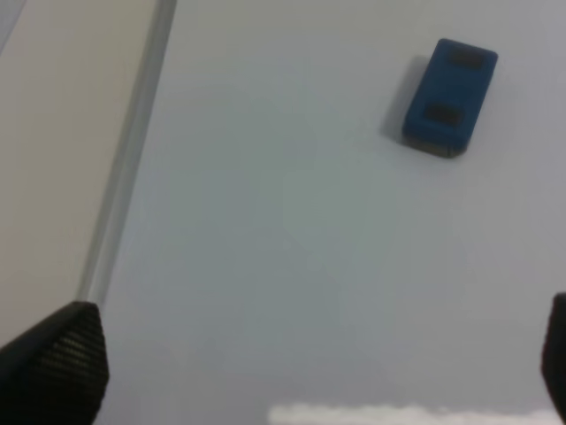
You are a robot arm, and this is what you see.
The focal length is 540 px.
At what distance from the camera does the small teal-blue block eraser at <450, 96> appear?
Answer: 44.7 centimeters
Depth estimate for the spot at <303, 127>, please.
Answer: 47.2 centimeters
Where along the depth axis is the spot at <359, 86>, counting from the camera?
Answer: 48.8 centimeters
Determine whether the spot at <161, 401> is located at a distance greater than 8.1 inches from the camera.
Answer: yep
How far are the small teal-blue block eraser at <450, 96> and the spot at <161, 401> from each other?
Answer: 32.5 centimeters
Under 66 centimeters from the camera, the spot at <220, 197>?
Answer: yep
